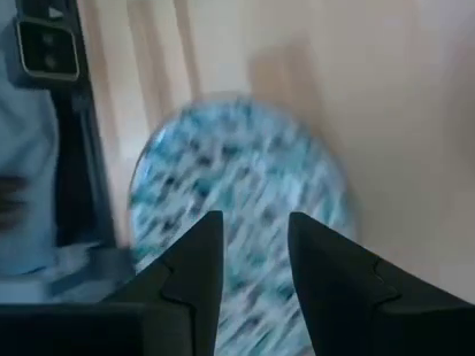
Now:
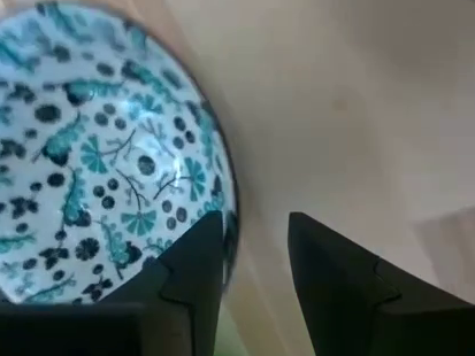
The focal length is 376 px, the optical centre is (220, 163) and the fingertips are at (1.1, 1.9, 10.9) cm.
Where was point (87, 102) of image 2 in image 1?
[235, 160]
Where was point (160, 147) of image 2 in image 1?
[283, 202]
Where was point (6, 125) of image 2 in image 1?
[174, 167]
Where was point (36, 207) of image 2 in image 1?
[178, 226]
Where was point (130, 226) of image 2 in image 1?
[246, 257]
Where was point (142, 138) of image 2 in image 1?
[270, 193]
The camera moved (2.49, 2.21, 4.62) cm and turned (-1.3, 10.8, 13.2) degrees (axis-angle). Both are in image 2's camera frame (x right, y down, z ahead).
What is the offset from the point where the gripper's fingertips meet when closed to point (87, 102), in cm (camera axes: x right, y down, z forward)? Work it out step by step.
Same point in image 1: (235, 160)
Lens distortion: small
Corrected for the turn = (235, 160) rotated by (1.3, -10.8, -13.2) degrees = (162, 156)
Shift in x = 162 - 87 = 75 px
Pixels from centre = 162 - 220 = -58 px
Depth = (focal length × move right - pixels from centre × move ahead) / shift = (376 × 2.49 - (-58) × 4.62) / 75 = (936.24 - (-267.96)) / 75 = 1204.2 / 75 = 16.1 cm
Right of the camera = (x - centre x) × depth / focal length = (87 - 220) × 16.1 / 376 = -5.7 cm
Down from the camera = (y - centre y) × depth / focal length = (102 - 163) × 16.1 / 376 = -2.6 cm
From the fingertips = (right, down, depth) - fingertips = (-5.7, -2.6, 16.1) - (1.1, 1.9, 10.9) = (-6.8, -4.5, 5.2) cm
Between the fingers? no
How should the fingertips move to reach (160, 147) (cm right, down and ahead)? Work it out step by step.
Same point in image 1: (283, 202)
Lens distortion: small
Corrected for the turn = (283, 202) rotated by (1.3, -10.8, -13.2) degrees = (218, 186)
Shift in x = 218 - 160 = 58 px
Pixels from centre = 218 - 220 = -2 px
Depth = (focal length × move right - pixels from centre × move ahead) / shift = (376 × 2.49 - (-2) × 4.62) / 58 = (936.24 - (-9.24)) / 58 = 945.48 / 58 = 16.3 cm
Right of the camera = (x - centre x) × depth / focal length = (160 - 220) × 16.3 / 376 = -2.6 cm
Down from the camera = (y - centre y) × depth / focal length = (147 - 163) × 16.3 / 376 = -0.7 cm
From the fingertips = (right, down, depth) - fingertips = (-2.6, -0.7, 16.3) - (1.1, 1.9, 10.9) = (-3.7, -2.6, 5.4) cm
Between the fingers? no
